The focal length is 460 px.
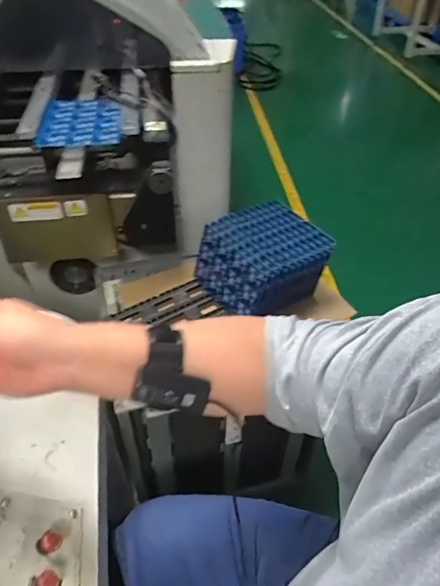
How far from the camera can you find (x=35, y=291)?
1.327 metres

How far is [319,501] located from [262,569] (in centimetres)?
59.1

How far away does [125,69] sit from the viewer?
0.969m

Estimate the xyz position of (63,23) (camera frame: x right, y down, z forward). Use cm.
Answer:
(-40.6, -69.7, 118.8)

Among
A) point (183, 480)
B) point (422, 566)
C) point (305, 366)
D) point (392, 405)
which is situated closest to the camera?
point (422, 566)

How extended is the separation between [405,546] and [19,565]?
416 millimetres

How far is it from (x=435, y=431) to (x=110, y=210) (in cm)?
80.3

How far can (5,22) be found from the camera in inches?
48.25

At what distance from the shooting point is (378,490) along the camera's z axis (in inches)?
13.23

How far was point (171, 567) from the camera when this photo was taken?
610 millimetres

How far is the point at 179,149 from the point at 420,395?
37.38 inches

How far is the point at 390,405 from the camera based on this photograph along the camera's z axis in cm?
32.9

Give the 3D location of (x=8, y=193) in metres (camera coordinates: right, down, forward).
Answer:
(-0.422, -0.200, 0.917)

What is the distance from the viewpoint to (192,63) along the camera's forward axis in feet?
3.094

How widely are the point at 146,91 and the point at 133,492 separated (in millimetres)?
862

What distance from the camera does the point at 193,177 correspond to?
3.873ft

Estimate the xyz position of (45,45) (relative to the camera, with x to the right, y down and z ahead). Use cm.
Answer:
(-49.4, -70.1, 129.8)

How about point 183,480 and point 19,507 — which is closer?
point 19,507

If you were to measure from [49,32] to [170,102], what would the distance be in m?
0.486

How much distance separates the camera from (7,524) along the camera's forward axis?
1.682 feet

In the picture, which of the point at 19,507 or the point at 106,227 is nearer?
the point at 19,507

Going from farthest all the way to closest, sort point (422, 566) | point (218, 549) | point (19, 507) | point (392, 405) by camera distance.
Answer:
point (218, 549), point (19, 507), point (392, 405), point (422, 566)

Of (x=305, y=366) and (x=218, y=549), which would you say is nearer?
(x=305, y=366)
